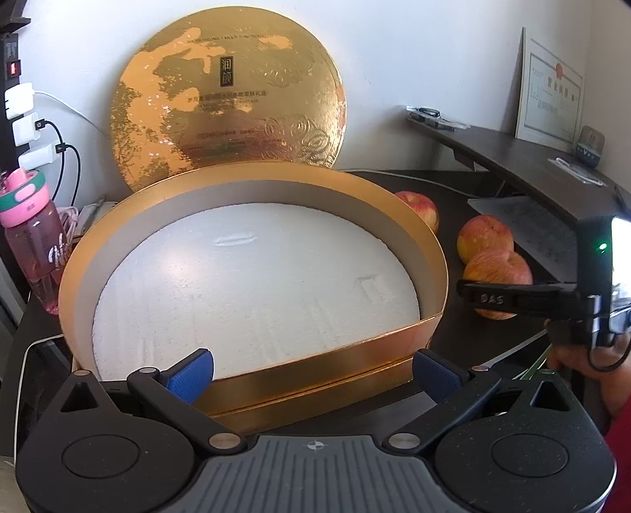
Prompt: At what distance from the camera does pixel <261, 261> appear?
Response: about 0.341 metres

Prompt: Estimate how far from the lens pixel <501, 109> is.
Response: about 0.626 metres

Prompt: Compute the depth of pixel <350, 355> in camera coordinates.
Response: about 0.183 metres

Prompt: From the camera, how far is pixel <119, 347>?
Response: about 0.231 metres

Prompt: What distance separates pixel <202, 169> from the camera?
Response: about 0.384 metres

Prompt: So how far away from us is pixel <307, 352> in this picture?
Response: about 0.251 metres

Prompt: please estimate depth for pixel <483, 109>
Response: about 0.617 metres

